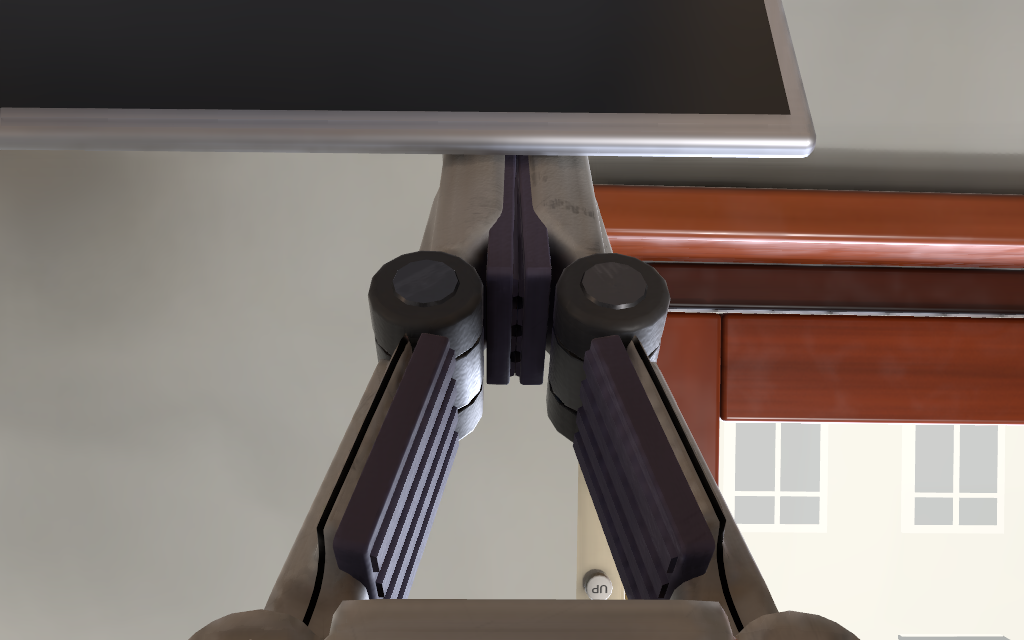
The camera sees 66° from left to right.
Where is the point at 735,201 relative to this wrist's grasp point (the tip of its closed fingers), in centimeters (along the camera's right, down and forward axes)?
(10.6, -3.7, 24.0)

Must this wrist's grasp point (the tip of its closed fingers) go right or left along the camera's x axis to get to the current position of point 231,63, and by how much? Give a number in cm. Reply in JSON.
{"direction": "left", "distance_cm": 4.6}

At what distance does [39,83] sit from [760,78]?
0.12 meters

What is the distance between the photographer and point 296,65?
0.13m

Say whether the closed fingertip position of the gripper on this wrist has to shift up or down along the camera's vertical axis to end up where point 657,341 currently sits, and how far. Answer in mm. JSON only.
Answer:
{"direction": "down", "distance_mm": 22}

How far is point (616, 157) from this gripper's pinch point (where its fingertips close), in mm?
286

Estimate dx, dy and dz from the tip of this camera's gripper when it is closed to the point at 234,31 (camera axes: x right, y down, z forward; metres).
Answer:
(-0.047, -0.030, -0.002)

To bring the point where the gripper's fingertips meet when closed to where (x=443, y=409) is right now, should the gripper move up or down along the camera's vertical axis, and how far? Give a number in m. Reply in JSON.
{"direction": "down", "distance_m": 0.030}

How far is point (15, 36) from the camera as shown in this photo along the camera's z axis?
13.3 centimetres

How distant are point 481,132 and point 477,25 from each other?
0.082 feet

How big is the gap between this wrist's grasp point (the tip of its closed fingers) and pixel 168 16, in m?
0.07

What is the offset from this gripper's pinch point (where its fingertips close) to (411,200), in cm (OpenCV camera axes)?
(-5.2, -4.2, 26.8)

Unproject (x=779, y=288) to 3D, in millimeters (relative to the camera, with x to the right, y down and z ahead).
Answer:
(171, -20, 503)

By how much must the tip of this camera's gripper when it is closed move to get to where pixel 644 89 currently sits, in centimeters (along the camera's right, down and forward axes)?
(2.0, -1.7, -1.1)

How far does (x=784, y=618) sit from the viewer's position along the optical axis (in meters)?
0.07

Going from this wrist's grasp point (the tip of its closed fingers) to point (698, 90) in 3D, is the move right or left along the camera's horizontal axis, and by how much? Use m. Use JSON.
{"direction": "right", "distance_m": 0.029}

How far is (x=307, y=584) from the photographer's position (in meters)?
0.08

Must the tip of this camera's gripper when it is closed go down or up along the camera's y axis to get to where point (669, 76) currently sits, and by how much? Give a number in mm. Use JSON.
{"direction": "up", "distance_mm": 20}

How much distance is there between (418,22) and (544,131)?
0.109 feet

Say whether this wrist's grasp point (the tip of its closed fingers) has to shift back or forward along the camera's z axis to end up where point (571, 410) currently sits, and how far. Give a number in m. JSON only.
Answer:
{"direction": "back", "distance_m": 0.024}
